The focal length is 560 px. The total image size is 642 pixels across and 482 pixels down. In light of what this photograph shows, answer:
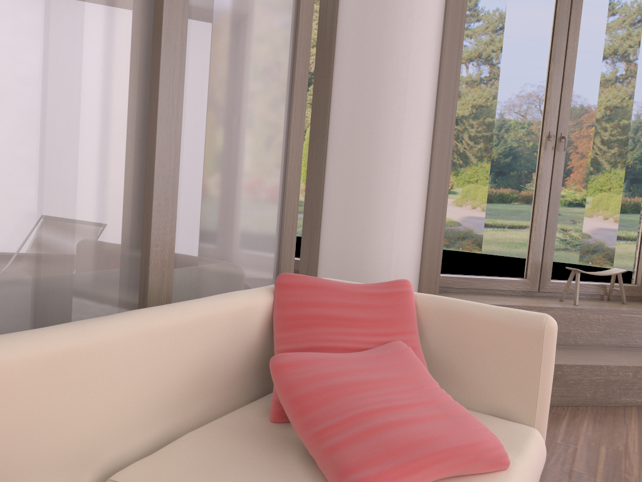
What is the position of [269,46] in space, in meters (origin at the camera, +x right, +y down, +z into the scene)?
(-0.19, -0.71, 2.02)

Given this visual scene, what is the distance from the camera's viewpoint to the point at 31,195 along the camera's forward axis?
134 cm

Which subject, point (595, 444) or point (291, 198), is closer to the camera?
point (291, 198)

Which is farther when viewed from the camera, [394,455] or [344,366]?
[344,366]

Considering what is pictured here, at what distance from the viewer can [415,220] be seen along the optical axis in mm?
3248

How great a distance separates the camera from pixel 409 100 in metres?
3.17

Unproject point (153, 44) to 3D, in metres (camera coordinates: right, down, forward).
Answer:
(-0.47, -0.55, 1.57)

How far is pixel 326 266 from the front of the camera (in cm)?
346

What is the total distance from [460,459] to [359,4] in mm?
2781

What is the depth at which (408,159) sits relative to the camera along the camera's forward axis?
126 inches

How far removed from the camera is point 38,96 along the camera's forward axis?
1325mm

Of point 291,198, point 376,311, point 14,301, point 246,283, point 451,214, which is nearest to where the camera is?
point 14,301

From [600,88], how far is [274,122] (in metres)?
2.75

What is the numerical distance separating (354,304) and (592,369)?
2.02 metres

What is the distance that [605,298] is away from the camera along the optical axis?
3.97 meters

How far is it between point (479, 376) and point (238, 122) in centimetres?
116

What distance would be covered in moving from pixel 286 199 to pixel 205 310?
2.67 ft

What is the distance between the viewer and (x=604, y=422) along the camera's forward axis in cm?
291

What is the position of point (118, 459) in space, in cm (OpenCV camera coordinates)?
(-46, 50, 126)

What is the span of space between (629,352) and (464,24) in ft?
7.34

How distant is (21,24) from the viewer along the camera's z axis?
4.17ft

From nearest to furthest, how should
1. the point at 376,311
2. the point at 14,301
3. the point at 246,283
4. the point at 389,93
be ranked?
the point at 14,301, the point at 376,311, the point at 246,283, the point at 389,93

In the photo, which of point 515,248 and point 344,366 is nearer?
point 344,366
